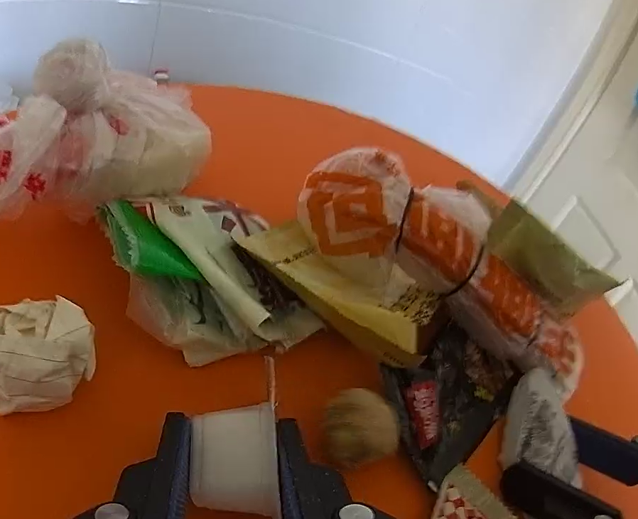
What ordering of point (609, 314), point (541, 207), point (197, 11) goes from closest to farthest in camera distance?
point (609, 314)
point (197, 11)
point (541, 207)

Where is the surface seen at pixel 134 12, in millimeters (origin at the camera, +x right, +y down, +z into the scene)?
(-355, -536, 784)

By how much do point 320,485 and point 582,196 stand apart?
1.467 meters

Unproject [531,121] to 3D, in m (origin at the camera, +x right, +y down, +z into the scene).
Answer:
(0.664, -0.424, 1.218)

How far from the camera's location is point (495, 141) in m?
1.251

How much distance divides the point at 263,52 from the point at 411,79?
375 mm

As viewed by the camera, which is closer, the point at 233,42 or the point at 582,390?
the point at 582,390

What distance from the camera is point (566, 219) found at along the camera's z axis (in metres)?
1.304

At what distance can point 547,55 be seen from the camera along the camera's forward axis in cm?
105.5

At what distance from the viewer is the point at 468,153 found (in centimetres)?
126.4

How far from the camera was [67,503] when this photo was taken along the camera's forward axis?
93 millimetres

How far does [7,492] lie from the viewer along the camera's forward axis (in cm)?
8.7

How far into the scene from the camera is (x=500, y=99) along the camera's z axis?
1.141m

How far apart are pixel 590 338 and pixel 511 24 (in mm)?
1035

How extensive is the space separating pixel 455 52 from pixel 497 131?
30.5cm

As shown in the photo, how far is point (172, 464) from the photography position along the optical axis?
79mm

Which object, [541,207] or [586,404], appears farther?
[541,207]

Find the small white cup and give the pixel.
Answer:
(231,461)
